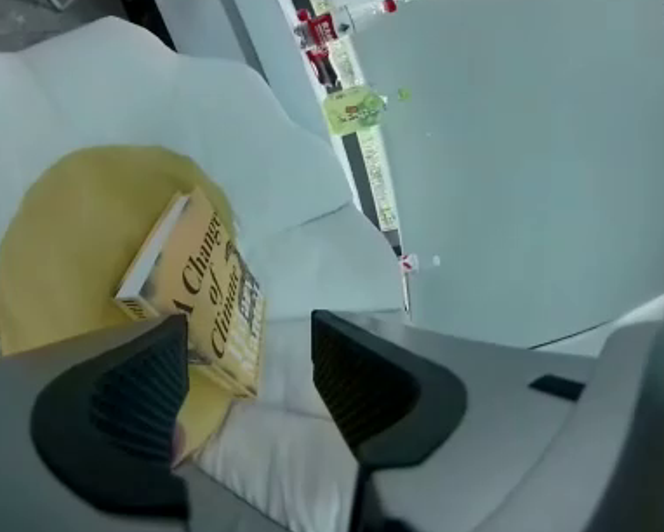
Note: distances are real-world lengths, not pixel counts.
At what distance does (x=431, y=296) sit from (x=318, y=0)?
1.19m

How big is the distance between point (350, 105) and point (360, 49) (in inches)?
8.69

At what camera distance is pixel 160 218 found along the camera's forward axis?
0.22 metres

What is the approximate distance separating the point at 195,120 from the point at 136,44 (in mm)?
129

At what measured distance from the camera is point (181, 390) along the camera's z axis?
0.10 metres

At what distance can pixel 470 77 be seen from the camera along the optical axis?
2.046 feet

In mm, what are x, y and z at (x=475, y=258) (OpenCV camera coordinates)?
(563, -11, 1051)

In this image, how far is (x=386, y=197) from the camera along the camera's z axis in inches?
36.64

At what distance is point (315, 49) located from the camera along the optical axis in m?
0.52

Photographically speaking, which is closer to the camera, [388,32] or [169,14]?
[169,14]

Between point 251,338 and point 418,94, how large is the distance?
74.2cm

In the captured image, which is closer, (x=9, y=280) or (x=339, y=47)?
(x=9, y=280)

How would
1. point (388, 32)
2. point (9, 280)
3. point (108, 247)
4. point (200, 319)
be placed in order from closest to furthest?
point (9, 280) → point (108, 247) → point (200, 319) → point (388, 32)

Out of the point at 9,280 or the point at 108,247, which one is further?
the point at 108,247

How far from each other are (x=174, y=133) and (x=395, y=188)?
0.73m

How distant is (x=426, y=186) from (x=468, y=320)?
778 mm

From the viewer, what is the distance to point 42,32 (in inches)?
5.96

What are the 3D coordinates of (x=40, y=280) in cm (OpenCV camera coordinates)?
(-19.7, 2.7, 11.6)

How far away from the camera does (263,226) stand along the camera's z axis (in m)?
0.44

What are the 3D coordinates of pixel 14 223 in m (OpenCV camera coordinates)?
(-0.226, -0.013, 0.102)

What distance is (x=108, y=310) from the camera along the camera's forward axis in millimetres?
158

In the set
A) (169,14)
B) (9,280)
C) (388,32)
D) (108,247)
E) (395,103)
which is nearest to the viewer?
(9,280)

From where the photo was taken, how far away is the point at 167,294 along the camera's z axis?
0.19 m
